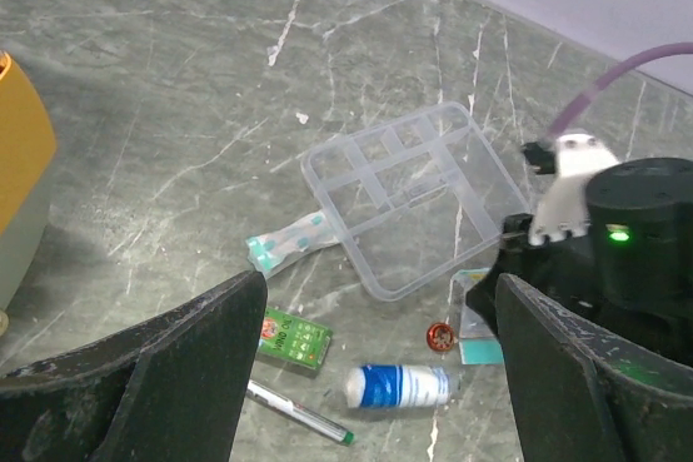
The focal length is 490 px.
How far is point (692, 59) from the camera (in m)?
0.707
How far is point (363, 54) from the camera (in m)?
0.541
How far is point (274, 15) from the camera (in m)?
0.516
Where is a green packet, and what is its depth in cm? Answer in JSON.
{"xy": [295, 339], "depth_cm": 38.2}
